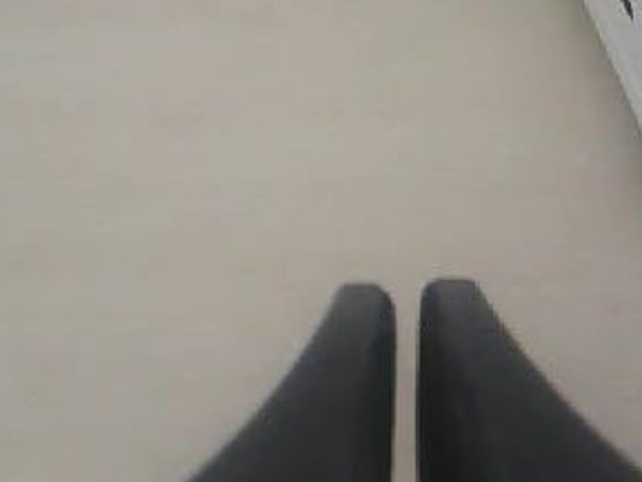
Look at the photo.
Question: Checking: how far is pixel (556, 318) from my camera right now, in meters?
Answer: 0.397 m

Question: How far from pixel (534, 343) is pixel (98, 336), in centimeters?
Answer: 15.4 cm

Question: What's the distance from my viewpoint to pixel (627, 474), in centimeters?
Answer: 7.9 cm

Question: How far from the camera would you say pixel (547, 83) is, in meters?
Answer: 0.529 m

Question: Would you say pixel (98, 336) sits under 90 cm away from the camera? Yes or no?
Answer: Yes

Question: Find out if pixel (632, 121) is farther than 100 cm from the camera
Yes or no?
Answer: No

